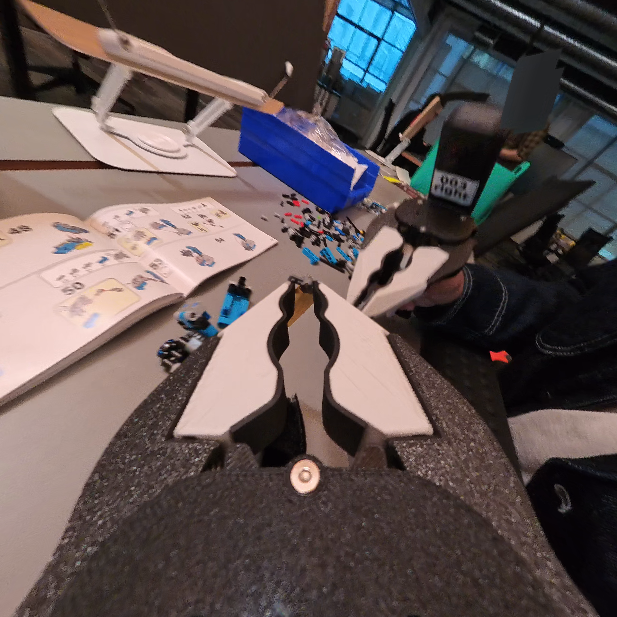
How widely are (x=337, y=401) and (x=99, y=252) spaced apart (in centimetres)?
24.3

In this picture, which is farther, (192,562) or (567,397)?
(567,397)

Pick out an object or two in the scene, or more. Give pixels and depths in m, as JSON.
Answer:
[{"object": "blue bin", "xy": [300, 160], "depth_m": 0.531}, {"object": "open instruction booklet", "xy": [100, 267], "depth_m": 0.205}, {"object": "dark denim sleeve", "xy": [500, 300], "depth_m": 0.328}, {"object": "white stand", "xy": [150, 143], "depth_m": 0.406}, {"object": "grey table", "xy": [100, 434], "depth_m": 0.153}]

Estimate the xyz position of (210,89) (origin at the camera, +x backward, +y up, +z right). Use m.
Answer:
(-0.346, 0.293, -0.131)

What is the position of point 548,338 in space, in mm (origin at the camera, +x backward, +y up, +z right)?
(-301, -35, 278)

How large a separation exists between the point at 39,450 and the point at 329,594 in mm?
180

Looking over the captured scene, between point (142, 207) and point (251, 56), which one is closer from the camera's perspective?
point (142, 207)

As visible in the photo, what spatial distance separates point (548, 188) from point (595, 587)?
1.242 m

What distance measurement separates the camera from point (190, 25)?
0.984ft

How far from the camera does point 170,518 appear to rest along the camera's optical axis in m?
0.046

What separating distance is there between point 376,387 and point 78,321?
7.99 inches

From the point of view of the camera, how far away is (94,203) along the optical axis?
0.281m

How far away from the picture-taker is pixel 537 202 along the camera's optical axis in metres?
0.944

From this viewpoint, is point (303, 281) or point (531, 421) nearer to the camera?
point (303, 281)

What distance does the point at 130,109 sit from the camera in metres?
2.082

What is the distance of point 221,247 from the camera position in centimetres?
31.4

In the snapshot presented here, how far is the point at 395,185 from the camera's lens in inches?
46.51

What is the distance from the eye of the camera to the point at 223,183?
1.472 feet
